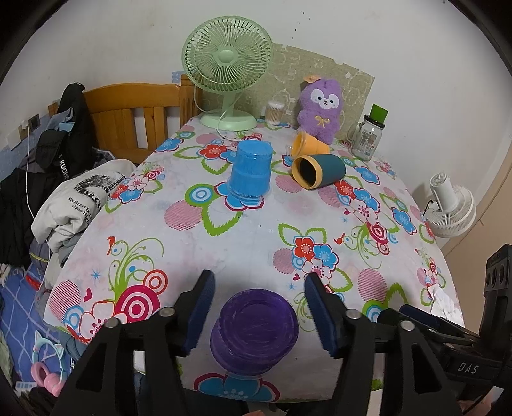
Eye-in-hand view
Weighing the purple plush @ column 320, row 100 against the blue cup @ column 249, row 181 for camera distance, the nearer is the blue cup.
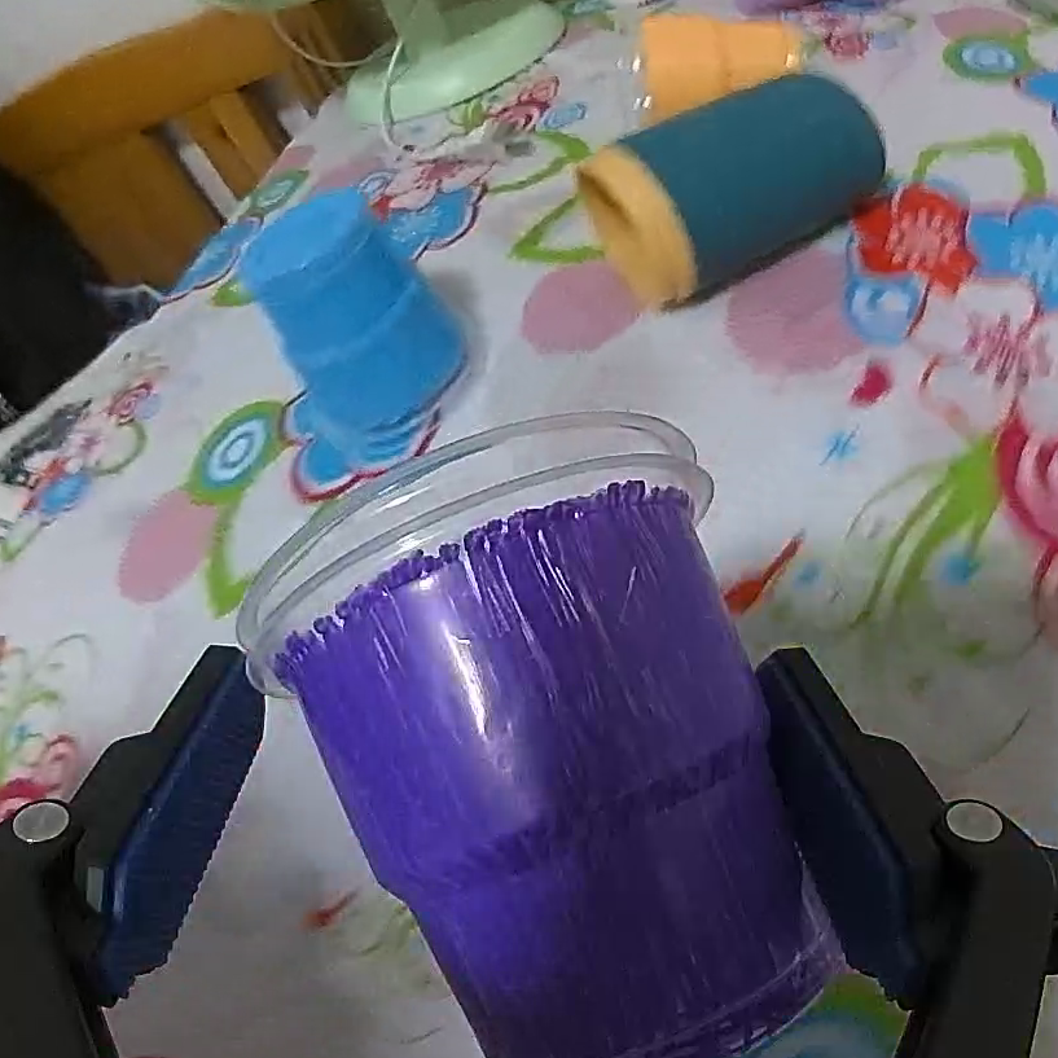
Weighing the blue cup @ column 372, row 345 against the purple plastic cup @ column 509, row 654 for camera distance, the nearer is the purple plastic cup.
